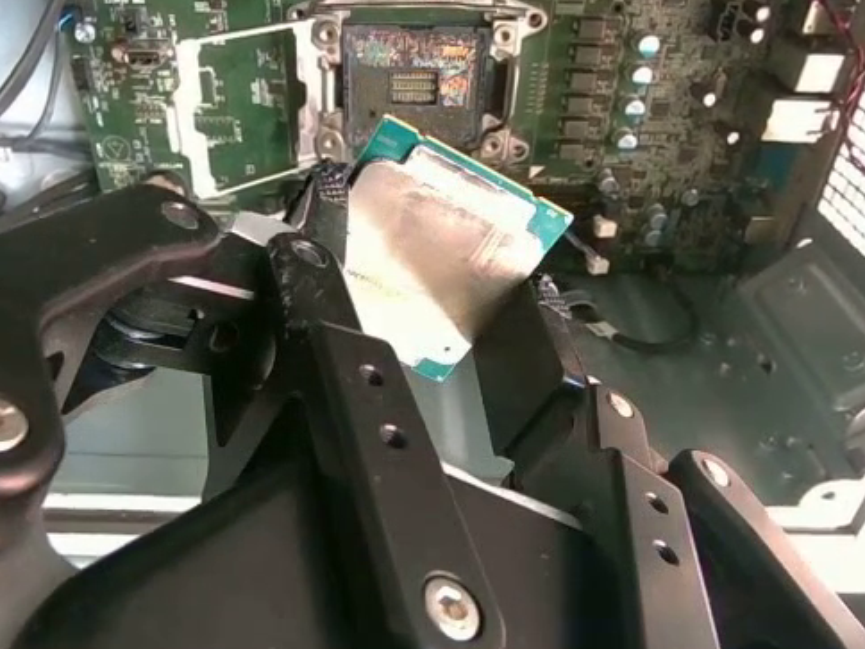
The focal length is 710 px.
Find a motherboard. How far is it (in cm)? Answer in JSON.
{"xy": [603, 36], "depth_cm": 28.2}
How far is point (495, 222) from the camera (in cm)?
14.1
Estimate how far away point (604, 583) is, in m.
0.08
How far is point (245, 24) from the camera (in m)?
0.28
